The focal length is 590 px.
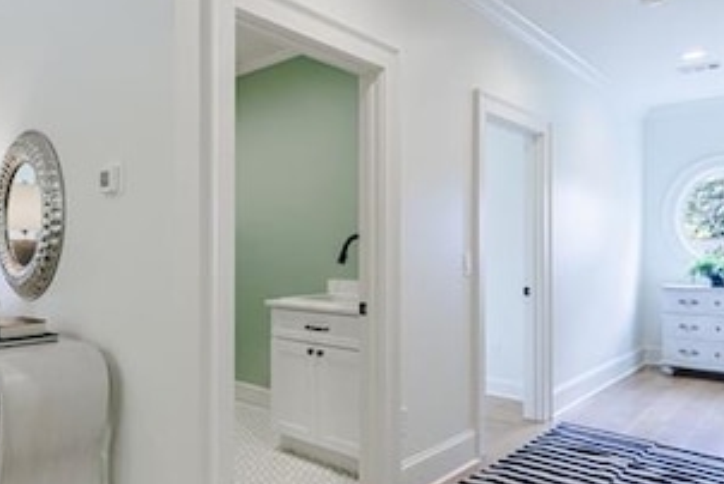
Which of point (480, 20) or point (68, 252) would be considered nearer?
point (68, 252)

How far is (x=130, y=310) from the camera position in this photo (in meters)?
1.99

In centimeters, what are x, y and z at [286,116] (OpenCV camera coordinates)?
(-61, -95, 448)

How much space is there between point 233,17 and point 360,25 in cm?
76

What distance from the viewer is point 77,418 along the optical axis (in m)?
1.86

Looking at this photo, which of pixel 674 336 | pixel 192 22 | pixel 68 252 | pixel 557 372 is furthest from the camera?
pixel 674 336

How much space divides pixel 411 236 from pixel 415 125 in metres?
0.54

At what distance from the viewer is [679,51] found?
481 cm

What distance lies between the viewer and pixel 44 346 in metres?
1.96

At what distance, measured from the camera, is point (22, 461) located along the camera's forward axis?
1729 mm

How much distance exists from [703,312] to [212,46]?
5.54 m

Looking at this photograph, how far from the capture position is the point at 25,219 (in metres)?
2.54

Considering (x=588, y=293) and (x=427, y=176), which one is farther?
(x=588, y=293)

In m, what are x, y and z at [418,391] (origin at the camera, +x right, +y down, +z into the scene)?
(0.25, 0.73, 2.98)

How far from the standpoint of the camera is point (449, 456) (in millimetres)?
3212

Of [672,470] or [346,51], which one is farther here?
[672,470]

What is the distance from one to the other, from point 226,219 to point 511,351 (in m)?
3.67

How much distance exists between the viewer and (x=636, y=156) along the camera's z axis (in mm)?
6411

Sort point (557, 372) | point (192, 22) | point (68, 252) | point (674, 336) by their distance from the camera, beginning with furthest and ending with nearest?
point (674, 336) > point (557, 372) > point (68, 252) > point (192, 22)

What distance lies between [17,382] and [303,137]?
9.77ft

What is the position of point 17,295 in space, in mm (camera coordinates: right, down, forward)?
(-1690, 262, 2679)

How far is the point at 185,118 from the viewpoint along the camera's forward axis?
1.85 metres

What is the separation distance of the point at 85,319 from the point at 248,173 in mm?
2634
